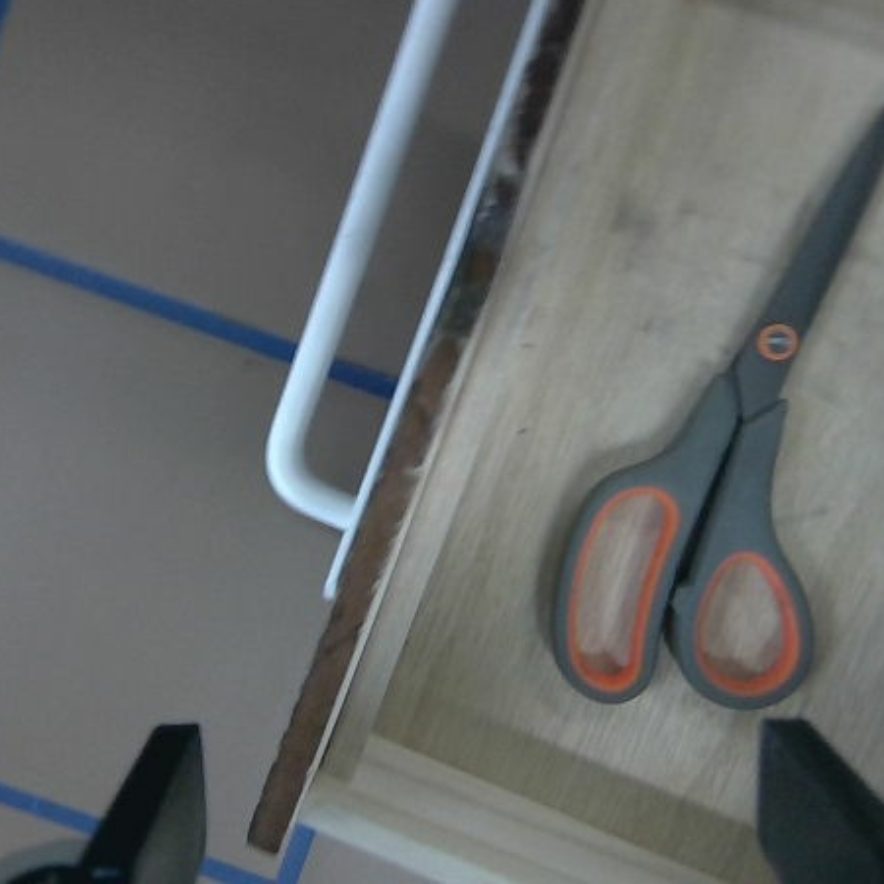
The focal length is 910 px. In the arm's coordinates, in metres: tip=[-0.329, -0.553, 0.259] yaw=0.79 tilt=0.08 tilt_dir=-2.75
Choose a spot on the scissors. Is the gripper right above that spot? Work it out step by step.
Scissors: at (676, 531)
Spot straight below the gripper: (471, 551)
Gap right in the image ≈ 0.067 m
Gap up in the image ≈ 0.007 m
Image right, in the arm's axes = (cos(yaw), sin(yaw)) = (cos(0.79), sin(0.79)) = (0.704, 0.710)
Image up, in the arm's axes = (-sin(yaw), cos(yaw)) = (-0.710, 0.704)
Move = gap right × image right + gap up × image up = 0.067 × (0.704, 0.710) + 0.007 × (-0.710, 0.704) = (0.042, 0.052) m
Target = tip + move = (-0.329, -0.553) + (0.042, 0.052) = (-0.287, -0.501) m
Length of the move = √(0.042² + 0.052²) = 0.067 m
Lined up (within 0.02 m)? 0.067 ≥ 0.02, so no
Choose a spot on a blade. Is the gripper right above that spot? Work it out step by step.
Blade: at (767, 354)
Spot straight below the gripper: (471, 551)
Gap right in the image ≈ 0.096 m
Gap up in the image ≈ 0.065 m
Image right, in the arm's axes = (cos(yaw), sin(yaw)) = (cos(0.79), sin(0.79)) = (0.704, 0.710)
Image up, in the arm's axes = (-sin(yaw), cos(yaw)) = (-0.710, 0.704)
Move = gap right × image right + gap up × image up = 0.096 × (0.704, 0.710) + 0.065 × (-0.710, 0.704) = (0.021, 0.114) m
Target = tip + move = (-0.329, -0.553) + (0.021, 0.114) = (-0.308, -0.439) m
Length of the move = √(0.021² + 0.114²) = 0.116 m
Lined up (within 0.02 m)? 0.116 ≥ 0.02, so no
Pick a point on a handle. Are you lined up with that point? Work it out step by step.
Handle: at (741, 633)
Spot straight below the gripper: (471, 551)
Gap right in the image ≈ 0.088 m
Gap up in the image ≈ -0.027 m
Image right, in the arm's axes = (cos(yaw), sin(yaw)) = (cos(0.79), sin(0.79)) = (0.704, 0.710)
Image up, in the arm's axes = (-sin(yaw), cos(yaw)) = (-0.710, 0.704)
Move = gap right × image right + gap up × image up = 0.088 × (0.704, 0.710) + (-0.027) × (-0.710, 0.704) = (0.081, 0.043) m
Target = tip + move = (-0.329, -0.553) + (0.081, 0.043) = (-0.248, -0.510) m
Length of the move = √(0.081² + 0.043²) = 0.092 m
Lined up (within 0.02 m)? 0.092 ≥ 0.02, so no
